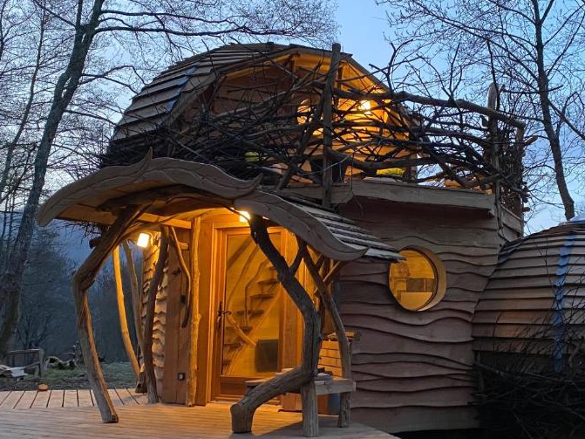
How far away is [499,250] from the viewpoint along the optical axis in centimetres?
904

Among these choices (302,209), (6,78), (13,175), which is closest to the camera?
(302,209)

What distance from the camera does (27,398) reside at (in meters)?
9.30

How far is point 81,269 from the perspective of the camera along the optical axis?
6987 millimetres

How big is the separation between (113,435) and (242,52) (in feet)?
19.2

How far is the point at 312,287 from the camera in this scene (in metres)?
7.78

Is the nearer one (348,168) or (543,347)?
(543,347)

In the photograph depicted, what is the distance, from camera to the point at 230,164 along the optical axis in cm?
830

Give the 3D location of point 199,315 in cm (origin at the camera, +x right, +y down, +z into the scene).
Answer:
(-113, 118, 831)

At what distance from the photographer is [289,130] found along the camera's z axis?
7.90 m

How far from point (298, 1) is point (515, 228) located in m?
7.02

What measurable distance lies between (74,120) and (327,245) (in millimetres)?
12933

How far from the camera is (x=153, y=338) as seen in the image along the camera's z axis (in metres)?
9.15

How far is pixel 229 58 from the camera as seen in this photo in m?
9.86

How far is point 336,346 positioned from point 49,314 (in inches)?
1207

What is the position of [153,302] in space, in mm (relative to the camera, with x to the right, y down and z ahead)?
(-1776, 1064, 8757)

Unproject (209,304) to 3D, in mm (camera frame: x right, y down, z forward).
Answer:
(-1008, 1041, 8327)

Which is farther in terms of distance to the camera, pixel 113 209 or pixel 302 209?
pixel 113 209

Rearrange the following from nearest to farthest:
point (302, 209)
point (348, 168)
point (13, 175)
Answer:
point (302, 209)
point (348, 168)
point (13, 175)

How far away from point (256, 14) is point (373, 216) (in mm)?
7610

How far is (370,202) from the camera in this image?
788 cm

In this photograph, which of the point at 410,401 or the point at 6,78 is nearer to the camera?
the point at 410,401

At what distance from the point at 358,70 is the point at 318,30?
4.35m
